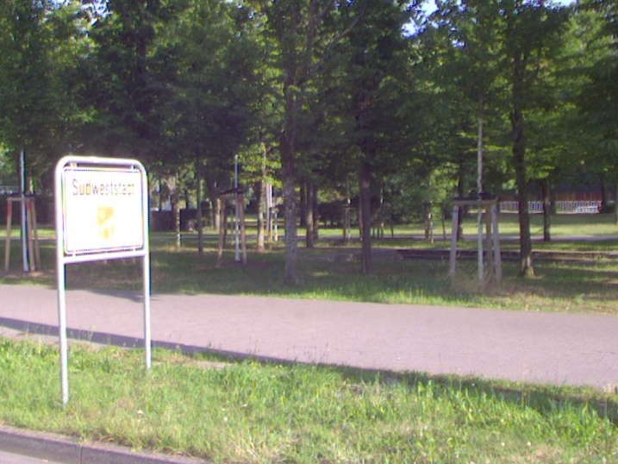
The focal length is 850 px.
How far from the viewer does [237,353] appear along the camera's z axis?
7.73m

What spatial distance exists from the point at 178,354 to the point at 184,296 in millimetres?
4526

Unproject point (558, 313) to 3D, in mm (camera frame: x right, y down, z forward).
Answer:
(2797, 887, 9833)

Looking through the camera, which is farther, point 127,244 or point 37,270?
point 37,270

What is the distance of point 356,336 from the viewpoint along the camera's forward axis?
850 centimetres

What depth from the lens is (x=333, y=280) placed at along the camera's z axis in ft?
45.8

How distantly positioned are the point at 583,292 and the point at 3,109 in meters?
10.8

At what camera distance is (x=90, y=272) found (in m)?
16.5

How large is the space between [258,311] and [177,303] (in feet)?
4.77

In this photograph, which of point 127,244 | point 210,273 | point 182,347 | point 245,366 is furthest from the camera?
point 210,273

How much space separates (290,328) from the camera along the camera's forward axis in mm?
8966

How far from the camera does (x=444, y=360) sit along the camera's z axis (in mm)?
7403

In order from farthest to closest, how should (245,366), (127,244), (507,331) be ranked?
(507,331)
(245,366)
(127,244)

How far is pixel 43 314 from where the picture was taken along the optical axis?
1024 centimetres

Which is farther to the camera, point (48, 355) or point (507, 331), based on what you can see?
point (507, 331)

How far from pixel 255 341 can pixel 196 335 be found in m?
0.77

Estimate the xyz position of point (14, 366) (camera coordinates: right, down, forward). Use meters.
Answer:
(-2.53, 1.10, 7.08)

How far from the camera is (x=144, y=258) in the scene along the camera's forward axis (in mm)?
6662

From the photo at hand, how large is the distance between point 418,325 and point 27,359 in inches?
158

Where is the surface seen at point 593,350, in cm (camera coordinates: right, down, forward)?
(248, 100, 768)

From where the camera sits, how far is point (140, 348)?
8131 mm

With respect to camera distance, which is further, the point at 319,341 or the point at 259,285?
the point at 259,285

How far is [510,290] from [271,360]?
5.51m
